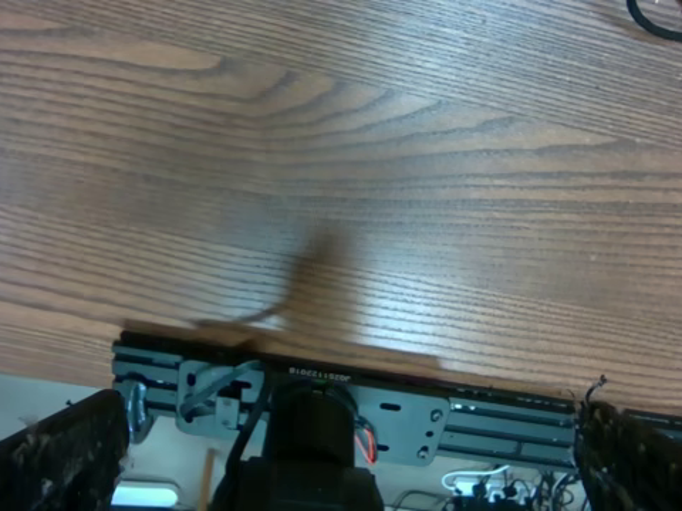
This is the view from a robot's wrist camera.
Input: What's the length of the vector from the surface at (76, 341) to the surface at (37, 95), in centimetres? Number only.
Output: 18.0
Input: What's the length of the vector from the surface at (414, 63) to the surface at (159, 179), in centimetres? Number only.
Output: 17.9
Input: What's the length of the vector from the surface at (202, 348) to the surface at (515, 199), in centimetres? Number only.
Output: 24.3
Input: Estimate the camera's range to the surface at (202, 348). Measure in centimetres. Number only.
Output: 33.6
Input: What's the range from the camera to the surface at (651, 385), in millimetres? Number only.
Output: 363
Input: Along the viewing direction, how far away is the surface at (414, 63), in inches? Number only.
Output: 10.9
